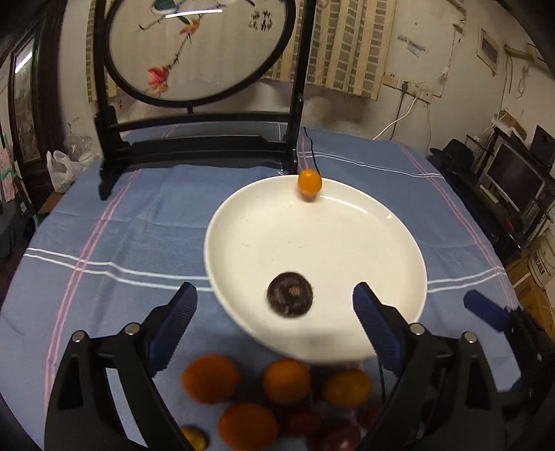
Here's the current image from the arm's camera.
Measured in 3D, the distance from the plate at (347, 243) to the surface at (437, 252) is 0.171 meters.
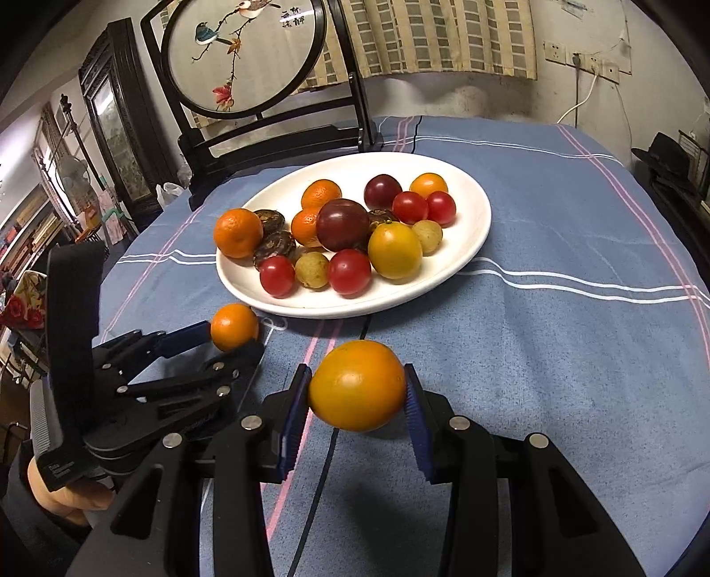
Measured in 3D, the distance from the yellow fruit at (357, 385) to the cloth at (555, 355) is 0.133 meters.
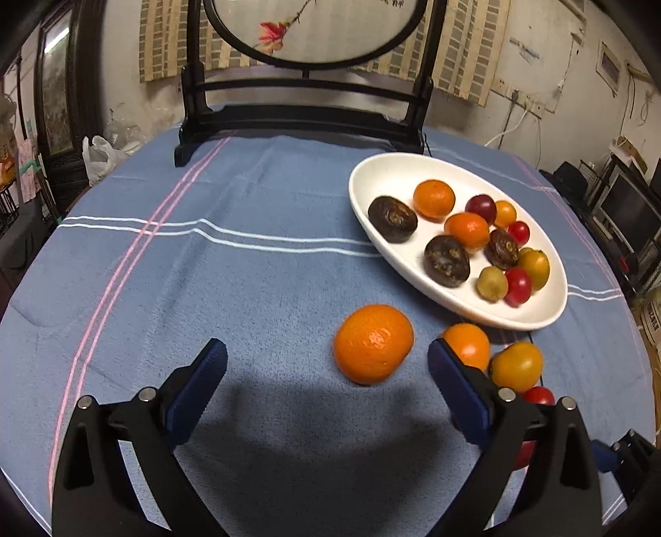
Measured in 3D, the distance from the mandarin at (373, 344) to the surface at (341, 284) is 0.075 meters.
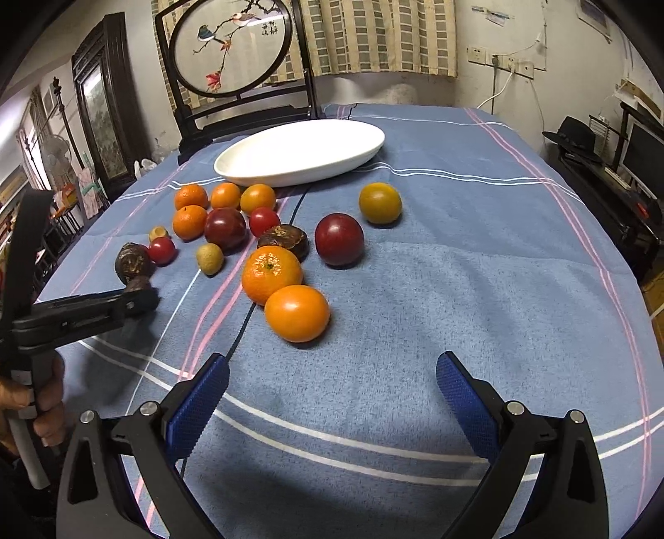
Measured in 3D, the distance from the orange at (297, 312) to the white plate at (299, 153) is 0.321 meters.
